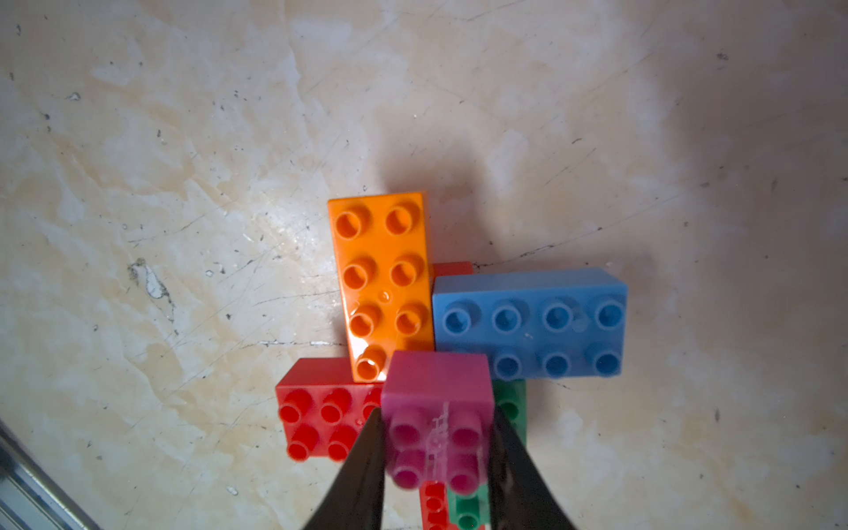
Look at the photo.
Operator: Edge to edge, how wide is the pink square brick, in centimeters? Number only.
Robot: 3.0
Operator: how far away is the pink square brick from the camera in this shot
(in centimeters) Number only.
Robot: 8.2
